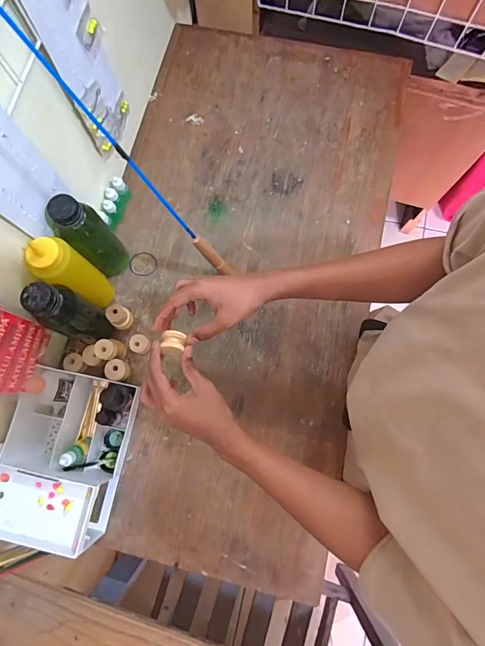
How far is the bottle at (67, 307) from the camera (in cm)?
56.1
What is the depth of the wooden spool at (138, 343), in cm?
63.5
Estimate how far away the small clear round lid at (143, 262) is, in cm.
68.4
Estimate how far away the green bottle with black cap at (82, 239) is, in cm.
58.9
